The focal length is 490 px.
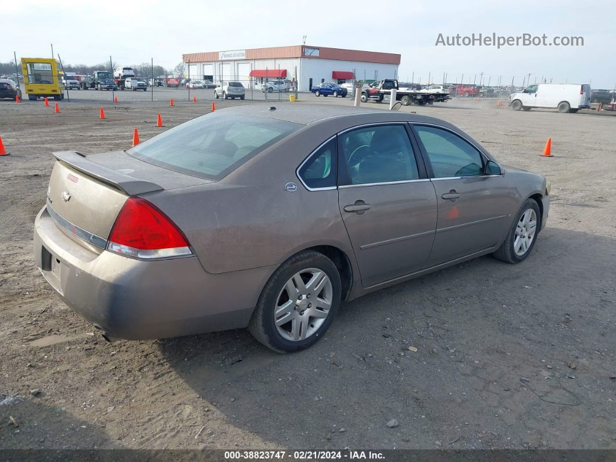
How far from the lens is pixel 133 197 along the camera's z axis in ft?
8.97

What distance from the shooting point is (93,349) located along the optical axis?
11.0 feet

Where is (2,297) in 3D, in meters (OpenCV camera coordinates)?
(-2.49, 0.54, 4.00)

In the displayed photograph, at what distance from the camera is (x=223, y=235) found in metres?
2.87

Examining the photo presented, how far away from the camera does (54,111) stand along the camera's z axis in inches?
950

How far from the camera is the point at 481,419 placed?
9.35 ft

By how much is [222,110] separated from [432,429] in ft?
9.88

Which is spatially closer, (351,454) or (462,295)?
(351,454)

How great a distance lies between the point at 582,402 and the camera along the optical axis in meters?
3.05

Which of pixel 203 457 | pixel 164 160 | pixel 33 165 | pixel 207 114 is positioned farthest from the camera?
pixel 33 165

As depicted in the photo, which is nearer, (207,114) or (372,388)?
(372,388)

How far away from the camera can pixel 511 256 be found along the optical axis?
523 centimetres

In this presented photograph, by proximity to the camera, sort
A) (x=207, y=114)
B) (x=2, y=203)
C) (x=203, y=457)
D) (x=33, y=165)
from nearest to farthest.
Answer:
(x=203, y=457), (x=207, y=114), (x=2, y=203), (x=33, y=165)

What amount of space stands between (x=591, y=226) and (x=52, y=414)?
22.7 ft

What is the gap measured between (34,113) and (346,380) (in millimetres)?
24361

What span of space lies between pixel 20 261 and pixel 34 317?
1356 millimetres

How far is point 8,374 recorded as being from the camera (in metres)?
3.03

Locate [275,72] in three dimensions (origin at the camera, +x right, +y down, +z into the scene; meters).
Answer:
(-4.98, -24.51, 76.06)

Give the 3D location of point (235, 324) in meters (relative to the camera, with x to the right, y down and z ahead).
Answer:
(-0.46, 0.59, 3.10)

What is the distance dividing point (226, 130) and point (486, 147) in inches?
514

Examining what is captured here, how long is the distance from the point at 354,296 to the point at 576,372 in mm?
1604

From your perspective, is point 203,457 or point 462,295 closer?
point 203,457

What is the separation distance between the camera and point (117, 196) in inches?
110
